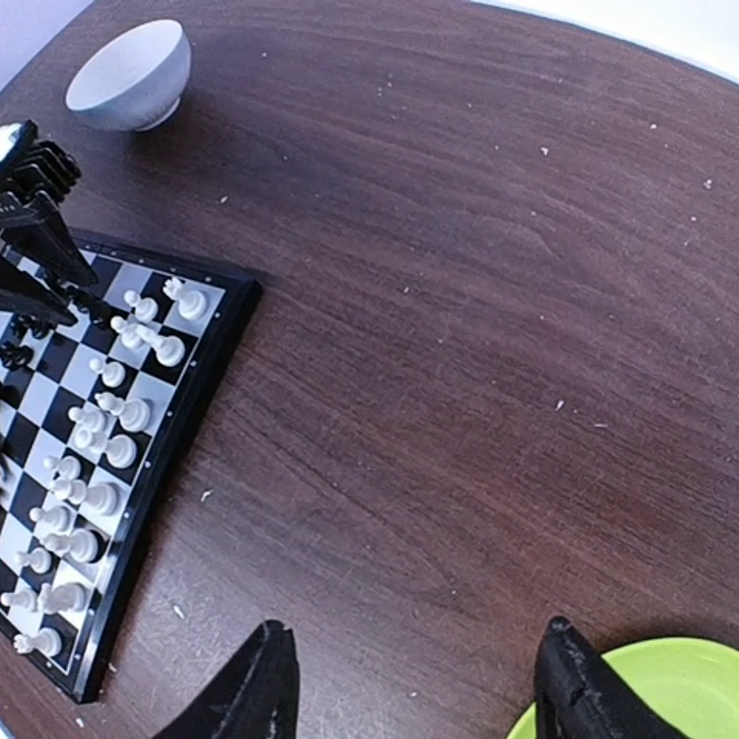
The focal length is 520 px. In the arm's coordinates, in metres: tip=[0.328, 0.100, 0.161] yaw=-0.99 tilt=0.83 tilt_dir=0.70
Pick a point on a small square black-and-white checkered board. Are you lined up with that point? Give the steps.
Small square black-and-white checkered board: pixel (56, 384)
Going straight down, the gripper lands at: (457, 607)
Gap right in the picture ≈ -0.255 m
Gap up in the picture ≈ 0.123 m
Picture right, in the arm's axes = (cos(yaw), sin(yaw)) = (cos(-0.99), sin(-0.99)) = (0.549, -0.836)
Picture up, in the arm's axes = (-sin(yaw), cos(yaw)) = (0.836, 0.549)
Move = gap right × picture right + gap up × picture up = -0.255 × (0.549, -0.836) + 0.123 × (0.836, 0.549) = (-0.037, 0.281) m
New position = tip + move = (0.328, 0.100) + (-0.037, 0.281) = (0.291, 0.381) m
Distance to move = √((-0.037)² + 0.281²) = 0.283 m
Lined up (within 0.02 m)? 0.283 ≥ 0.02, so no
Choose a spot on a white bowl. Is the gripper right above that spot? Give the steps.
White bowl: pixel (128, 88)
Going straight down, the gripper lands at: (457, 607)
Gap right in the picture ≈ -0.226 m
Gap up in the picture ≈ 0.346 m
Picture right, in the arm's axes = (cos(yaw), sin(yaw)) = (cos(-0.99), sin(-0.99)) = (0.549, -0.836)
Picture up, in the arm's axes = (-sin(yaw), cos(yaw)) = (0.836, 0.549)
Move = gap right × picture right + gap up × picture up = -0.226 × (0.549, -0.836) + 0.346 × (0.836, 0.549) = (0.165, 0.379) m
New position = tip + move = (0.328, 0.100) + (0.165, 0.379) = (0.493, 0.479) m
Distance to move = √(0.165² + 0.379²) = 0.413 m
Lined up (within 0.02 m)? 0.413 ≥ 0.02, so no
